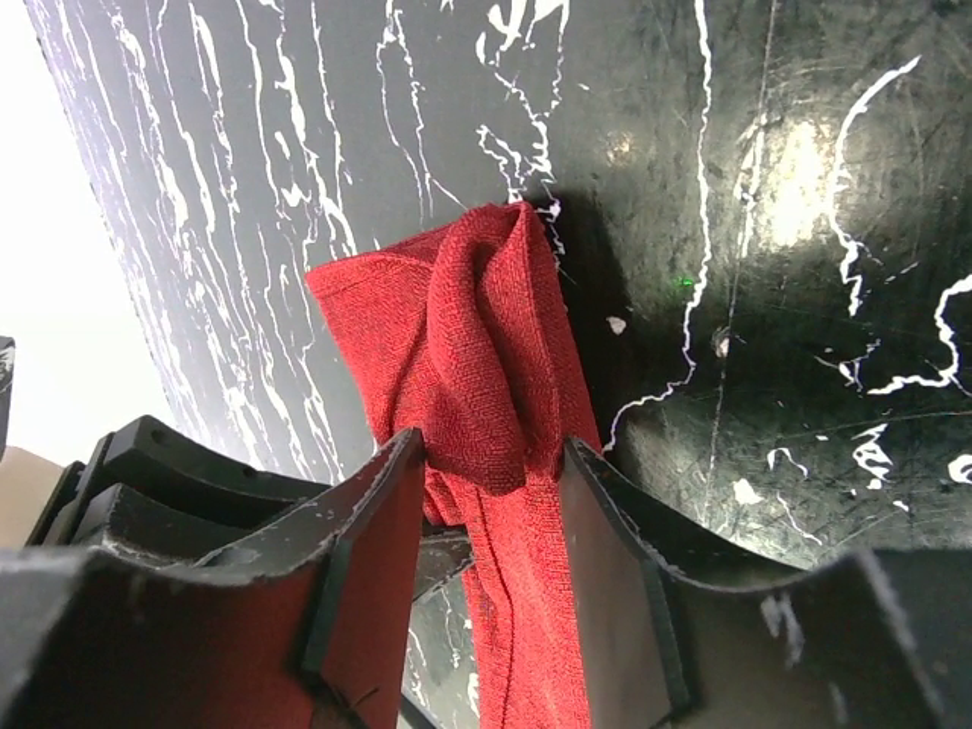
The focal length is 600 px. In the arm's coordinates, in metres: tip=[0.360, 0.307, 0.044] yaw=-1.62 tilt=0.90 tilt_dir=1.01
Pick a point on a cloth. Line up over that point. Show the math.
Cloth: at (447, 319)
Spot straight below the gripper: (484, 448)
Error right in the picture ≈ -0.015 m
Error up in the picture ≈ 0.030 m
Picture right, in the arm's axes = (cos(yaw), sin(yaw)) = (cos(-1.62), sin(-1.62)) = (-0.049, -0.999)
Picture up, in the arm's axes = (-sin(yaw), cos(yaw)) = (0.999, -0.049)
Move = error right · picture right + error up · picture up = -0.015 · (-0.049, -0.999) + 0.030 · (0.999, -0.049) = (0.031, 0.014) m
Goal = tip + move = (0.360, 0.307) + (0.031, 0.014) = (0.391, 0.321) m
Distance to move = √(0.031² + 0.014²) = 0.034 m
Lined up to begin with (within 0.02 m)? 0.034 ≥ 0.02, so no
